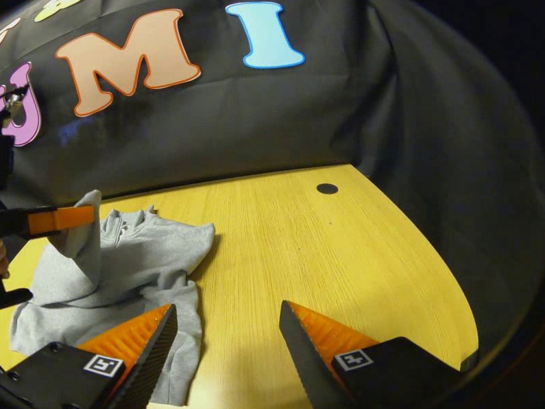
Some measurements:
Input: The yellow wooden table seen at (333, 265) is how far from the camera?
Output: 0.350 meters
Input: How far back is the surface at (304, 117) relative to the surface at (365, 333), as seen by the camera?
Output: 0.353 meters
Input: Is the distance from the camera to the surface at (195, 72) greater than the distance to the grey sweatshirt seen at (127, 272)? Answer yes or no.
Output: yes
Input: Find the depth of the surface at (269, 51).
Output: 0.470 meters
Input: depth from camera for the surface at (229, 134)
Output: 0.576 meters
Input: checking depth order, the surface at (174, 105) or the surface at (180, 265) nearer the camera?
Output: the surface at (180, 265)
